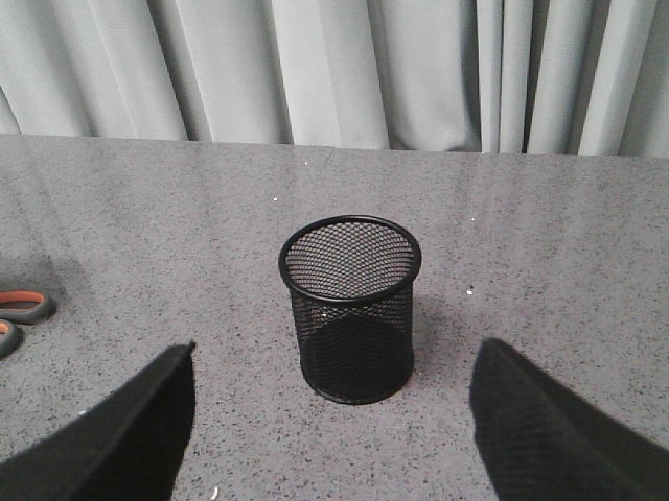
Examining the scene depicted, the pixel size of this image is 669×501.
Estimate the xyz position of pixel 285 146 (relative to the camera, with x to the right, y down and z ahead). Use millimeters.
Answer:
(-70, -123, 679)

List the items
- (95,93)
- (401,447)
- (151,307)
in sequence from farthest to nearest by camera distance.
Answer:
(95,93) > (151,307) > (401,447)

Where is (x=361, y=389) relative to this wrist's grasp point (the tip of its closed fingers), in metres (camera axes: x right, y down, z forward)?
(0.014, 0.066, 0.217)

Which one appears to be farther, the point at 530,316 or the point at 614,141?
the point at 614,141

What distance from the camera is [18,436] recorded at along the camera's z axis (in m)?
0.337

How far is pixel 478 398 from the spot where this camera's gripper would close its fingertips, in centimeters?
3.0

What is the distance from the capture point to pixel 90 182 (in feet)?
2.073

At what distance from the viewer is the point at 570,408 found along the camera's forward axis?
0.082 m

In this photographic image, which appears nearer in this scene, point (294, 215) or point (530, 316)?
point (530, 316)

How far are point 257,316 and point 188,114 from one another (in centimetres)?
41.3

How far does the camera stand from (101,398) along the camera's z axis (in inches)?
14.12

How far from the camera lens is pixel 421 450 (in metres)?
0.309

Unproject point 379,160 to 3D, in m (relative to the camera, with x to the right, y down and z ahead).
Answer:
(0.051, -0.098, 0.629)

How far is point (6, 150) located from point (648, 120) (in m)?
0.844

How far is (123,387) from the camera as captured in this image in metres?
0.091

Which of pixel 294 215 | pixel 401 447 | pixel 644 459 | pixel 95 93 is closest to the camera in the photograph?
pixel 644 459

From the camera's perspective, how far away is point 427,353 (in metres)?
0.370

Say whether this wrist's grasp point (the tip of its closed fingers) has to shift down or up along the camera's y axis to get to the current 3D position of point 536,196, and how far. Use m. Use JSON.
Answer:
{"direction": "up", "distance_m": 0.076}

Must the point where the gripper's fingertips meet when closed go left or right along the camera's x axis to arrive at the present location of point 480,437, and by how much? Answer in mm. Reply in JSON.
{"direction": "right", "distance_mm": 30}

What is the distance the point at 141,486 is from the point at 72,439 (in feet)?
0.049

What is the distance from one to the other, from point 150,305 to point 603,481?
0.420 m

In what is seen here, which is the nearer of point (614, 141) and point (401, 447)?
point (401, 447)

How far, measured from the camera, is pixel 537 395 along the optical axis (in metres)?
0.086

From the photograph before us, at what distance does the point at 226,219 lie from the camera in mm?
541

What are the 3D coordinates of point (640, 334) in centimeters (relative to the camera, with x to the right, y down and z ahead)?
(21.7, 6.8, 37.2)

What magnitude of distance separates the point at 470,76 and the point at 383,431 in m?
0.456
